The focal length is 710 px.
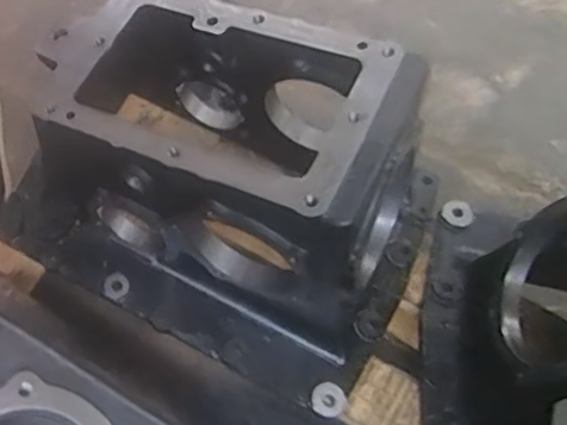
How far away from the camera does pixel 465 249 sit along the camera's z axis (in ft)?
2.466

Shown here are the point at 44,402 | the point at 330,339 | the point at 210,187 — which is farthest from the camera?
the point at 330,339

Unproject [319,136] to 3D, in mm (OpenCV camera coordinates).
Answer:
(31, -73, 692)

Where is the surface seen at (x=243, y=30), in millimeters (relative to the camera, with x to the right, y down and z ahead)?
(-35, -151, 584)

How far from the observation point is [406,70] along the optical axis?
0.570 meters

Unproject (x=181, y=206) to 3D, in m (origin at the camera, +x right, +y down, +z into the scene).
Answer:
(-0.083, -0.005, 0.559)

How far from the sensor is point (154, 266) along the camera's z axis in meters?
0.681

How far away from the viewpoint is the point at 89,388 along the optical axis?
0.447 metres

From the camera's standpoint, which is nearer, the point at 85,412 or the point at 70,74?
the point at 85,412

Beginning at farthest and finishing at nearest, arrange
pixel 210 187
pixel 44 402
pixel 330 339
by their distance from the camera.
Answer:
pixel 330 339
pixel 210 187
pixel 44 402

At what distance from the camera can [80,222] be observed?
0.679 metres

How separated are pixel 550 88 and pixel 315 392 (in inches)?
22.90

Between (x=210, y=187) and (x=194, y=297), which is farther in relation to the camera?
(x=194, y=297)

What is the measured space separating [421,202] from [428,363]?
0.166 m

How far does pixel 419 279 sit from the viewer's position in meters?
0.730

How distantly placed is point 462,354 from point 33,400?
1.336 ft

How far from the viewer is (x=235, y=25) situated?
1.924 ft

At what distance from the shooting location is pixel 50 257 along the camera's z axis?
2.206 ft

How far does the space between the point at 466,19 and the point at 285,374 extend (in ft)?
2.014

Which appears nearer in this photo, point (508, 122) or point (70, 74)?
point (70, 74)

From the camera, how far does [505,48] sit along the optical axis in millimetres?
1039

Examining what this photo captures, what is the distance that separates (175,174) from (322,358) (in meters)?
0.255

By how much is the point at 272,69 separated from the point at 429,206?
0.235m
